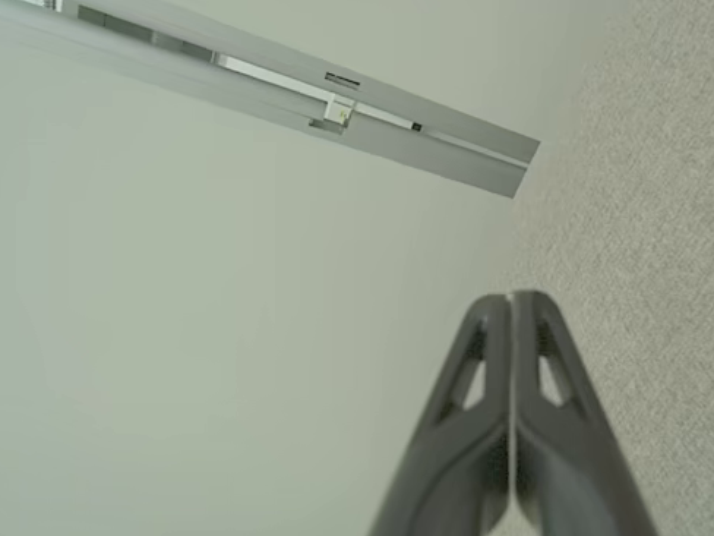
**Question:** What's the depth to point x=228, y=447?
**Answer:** The camera is 104.8 centimetres from point x=228, y=447.

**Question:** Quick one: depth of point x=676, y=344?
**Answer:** Somewhere near 23.6 centimetres.

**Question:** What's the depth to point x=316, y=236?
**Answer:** Roughly 85.9 centimetres.

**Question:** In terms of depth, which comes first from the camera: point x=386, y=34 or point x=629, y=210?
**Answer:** The nearer one is point x=629, y=210.

